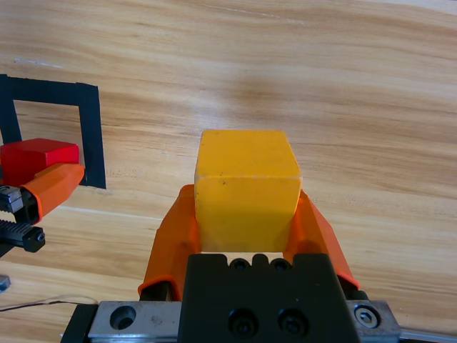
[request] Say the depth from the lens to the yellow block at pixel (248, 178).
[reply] 10.2 centimeters
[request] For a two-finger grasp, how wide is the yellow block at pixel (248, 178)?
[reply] 3.9 centimeters
